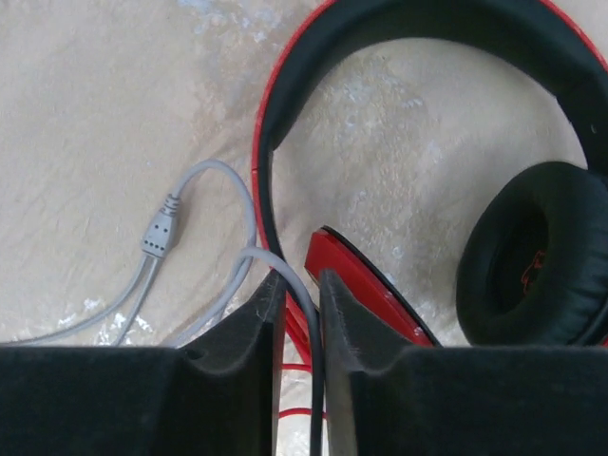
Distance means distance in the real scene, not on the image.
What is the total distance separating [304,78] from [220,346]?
143 mm

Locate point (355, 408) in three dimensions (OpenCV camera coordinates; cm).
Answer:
(0.6, 2.2, 5.0)

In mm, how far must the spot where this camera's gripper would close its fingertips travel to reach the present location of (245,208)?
85

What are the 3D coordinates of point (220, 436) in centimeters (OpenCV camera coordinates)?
(-1.1, 2.7, 5.2)

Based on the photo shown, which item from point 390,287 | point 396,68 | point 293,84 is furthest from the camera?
point 396,68

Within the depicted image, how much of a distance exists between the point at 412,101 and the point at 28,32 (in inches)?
8.17

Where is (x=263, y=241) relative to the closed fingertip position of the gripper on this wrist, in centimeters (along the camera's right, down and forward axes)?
(-1.7, -1.2, 3.1)

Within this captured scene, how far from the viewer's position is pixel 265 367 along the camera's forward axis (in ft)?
0.25

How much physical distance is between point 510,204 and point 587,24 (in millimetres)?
119

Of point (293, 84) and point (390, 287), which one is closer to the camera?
point (390, 287)

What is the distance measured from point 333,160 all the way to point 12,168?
0.17 m

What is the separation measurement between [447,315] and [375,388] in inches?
7.79

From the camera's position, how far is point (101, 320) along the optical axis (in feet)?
0.75

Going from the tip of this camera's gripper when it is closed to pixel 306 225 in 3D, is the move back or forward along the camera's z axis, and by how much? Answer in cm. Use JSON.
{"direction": "forward", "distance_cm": 7.3}

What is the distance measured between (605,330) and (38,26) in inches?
11.67

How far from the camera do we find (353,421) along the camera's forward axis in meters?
0.05

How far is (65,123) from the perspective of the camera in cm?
22.3

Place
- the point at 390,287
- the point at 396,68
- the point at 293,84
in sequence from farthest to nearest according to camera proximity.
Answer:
the point at 396,68 > the point at 293,84 > the point at 390,287

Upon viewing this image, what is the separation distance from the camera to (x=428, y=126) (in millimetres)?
219

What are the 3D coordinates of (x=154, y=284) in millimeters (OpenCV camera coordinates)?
(-83, 31, 228)

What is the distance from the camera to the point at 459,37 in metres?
0.20

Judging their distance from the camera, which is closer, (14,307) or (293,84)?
(293,84)

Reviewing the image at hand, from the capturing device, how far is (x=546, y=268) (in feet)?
0.51

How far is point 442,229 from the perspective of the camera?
0.22 m

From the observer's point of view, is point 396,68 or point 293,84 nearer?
point 293,84

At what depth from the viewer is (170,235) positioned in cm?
22.4

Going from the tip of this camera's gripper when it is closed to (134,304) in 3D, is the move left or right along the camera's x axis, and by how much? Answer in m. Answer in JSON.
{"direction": "left", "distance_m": 0.094}
